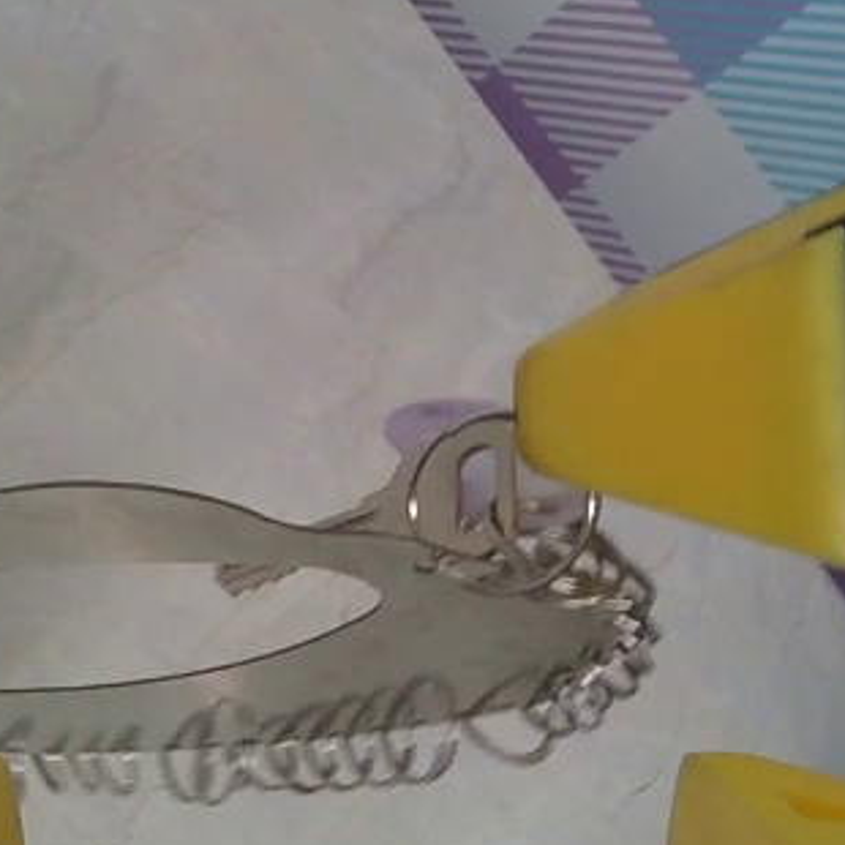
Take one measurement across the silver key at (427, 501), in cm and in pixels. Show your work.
Actual size ≈ 1.5 cm
Edge pixels: (404, 459), (456, 552)
Apparent size = √((456 − 404)² + (552 − 459)²) = 107 px
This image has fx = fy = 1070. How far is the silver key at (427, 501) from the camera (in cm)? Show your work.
Distance from the camera = focal length × actual size / apparent size = 1070 × 1.5 / 107 = 15.0 cm
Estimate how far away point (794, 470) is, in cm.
10.8
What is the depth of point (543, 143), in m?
0.656
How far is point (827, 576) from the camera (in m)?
0.583
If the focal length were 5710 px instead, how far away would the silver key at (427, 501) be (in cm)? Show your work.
Distance from the camera = focal length × actual size / apparent size = 5710 × 1.5 / 107 = 80.0 cm
